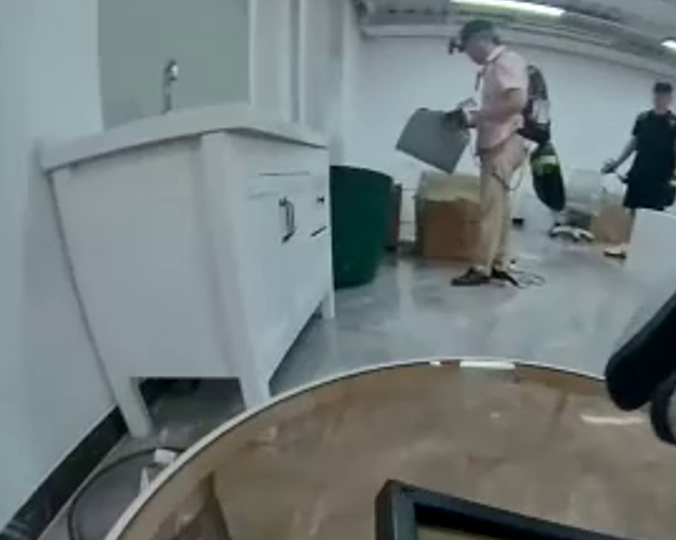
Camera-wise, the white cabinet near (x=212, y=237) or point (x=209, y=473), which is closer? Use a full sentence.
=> Between the white cabinet near (x=212, y=237) and point (x=209, y=473), the lens is nearest to point (x=209, y=473).
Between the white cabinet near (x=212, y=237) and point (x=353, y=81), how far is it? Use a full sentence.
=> A straight line from point (x=353, y=81) to the white cabinet near (x=212, y=237) would be 14.8 feet long.
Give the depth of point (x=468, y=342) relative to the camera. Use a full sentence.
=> Judging by eye, point (x=468, y=342) is 5.1 feet from the camera.
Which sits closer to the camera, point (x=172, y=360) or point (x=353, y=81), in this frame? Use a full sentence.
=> Comparing point (x=172, y=360) and point (x=353, y=81), the smaller distance from the camera belongs to point (x=172, y=360).
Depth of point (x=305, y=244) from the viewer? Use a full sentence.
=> Measured from the camera, point (x=305, y=244) is 4.6 feet away.
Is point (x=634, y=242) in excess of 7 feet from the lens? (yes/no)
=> Yes
